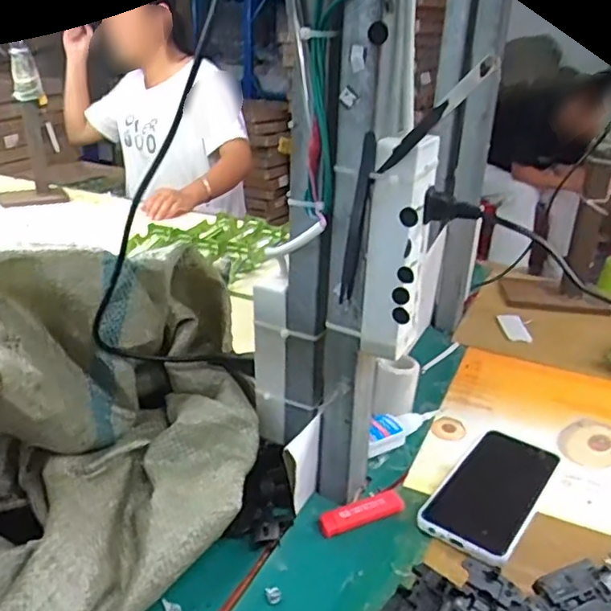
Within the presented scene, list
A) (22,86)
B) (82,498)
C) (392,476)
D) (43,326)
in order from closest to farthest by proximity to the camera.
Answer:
(82,498)
(43,326)
(392,476)
(22,86)

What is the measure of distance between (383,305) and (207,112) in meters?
1.189

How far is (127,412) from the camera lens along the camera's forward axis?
562mm

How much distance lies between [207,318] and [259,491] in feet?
0.580

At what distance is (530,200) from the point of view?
2520mm

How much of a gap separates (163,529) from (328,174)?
28.3cm

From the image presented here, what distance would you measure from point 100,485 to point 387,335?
0.818 feet

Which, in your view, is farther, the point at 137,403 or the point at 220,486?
the point at 137,403

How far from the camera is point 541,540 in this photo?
0.520 metres

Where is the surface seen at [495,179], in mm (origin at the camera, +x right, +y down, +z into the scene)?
(811, -537, 2631)

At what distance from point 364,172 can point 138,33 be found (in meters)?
1.386

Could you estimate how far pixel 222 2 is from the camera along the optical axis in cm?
143.0

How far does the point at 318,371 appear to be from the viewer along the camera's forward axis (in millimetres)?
511

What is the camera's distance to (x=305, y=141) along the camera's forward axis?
43.5 cm

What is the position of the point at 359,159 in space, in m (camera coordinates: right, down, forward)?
(0.037, -0.099, 0.418)

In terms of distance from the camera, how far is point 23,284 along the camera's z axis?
489 mm

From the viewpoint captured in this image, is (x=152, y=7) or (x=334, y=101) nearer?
(x=334, y=101)

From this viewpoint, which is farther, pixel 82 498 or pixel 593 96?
pixel 593 96

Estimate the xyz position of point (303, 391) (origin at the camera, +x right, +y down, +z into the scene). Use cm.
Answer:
(-0.2, 7.3, 52.9)

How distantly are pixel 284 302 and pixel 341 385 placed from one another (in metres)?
0.081

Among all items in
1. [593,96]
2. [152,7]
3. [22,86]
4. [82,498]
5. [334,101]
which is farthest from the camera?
[593,96]

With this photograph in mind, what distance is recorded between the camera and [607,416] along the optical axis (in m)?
0.718

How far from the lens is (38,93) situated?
1259 millimetres
